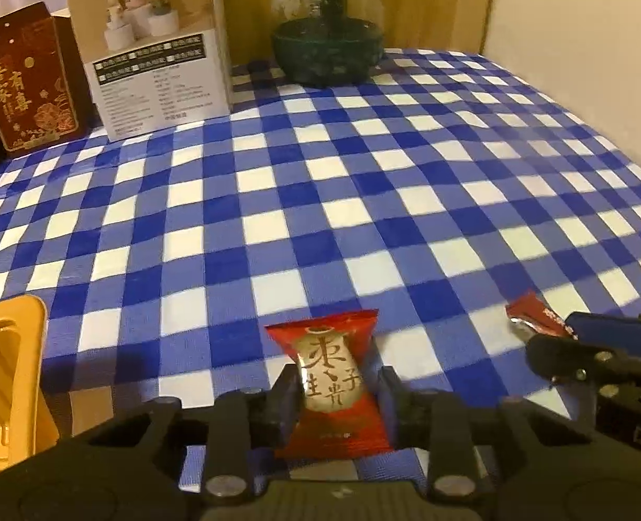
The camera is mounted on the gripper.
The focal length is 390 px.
In this image, is the spot at pixel x=317, y=27 over 50 centimeters away from the camera?
No
What's the depth to the spot at pixel x=610, y=261?
22.6 centimeters
What is the depth value of the spot at pixel x=102, y=10?
25.4 centimeters
Checking: how far is the spot at pixel x=192, y=138 from my camera right now?
33.5 centimeters
need distance the spot at pixel x=102, y=10 to the spot at pixel x=483, y=38
54.0 centimeters
The spot at pixel x=483, y=38 is less than 110 centimeters from camera, true?
Yes
Can you estimate how far the spot at pixel x=172, y=70 is from the spot at pixel x=192, y=138?
7.1 centimeters
How far apart are the spot at pixel x=610, y=261 and the spot at pixel x=366, y=208 in real space, point to point?
18.5 centimeters
